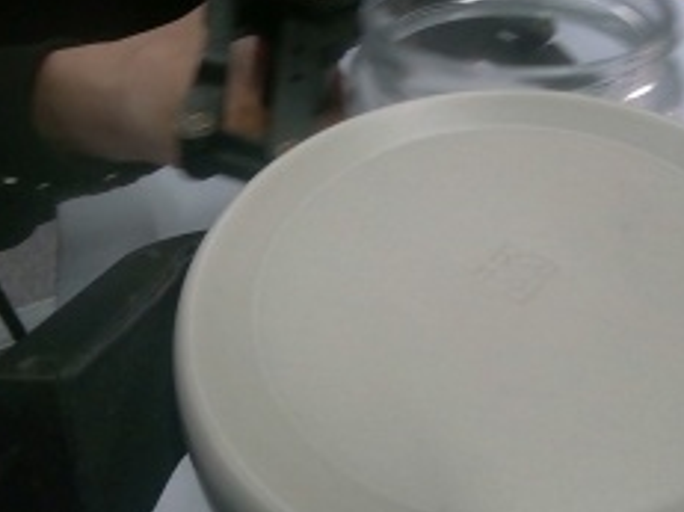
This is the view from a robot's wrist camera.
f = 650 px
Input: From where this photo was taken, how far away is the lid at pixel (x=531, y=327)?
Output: 69 millimeters
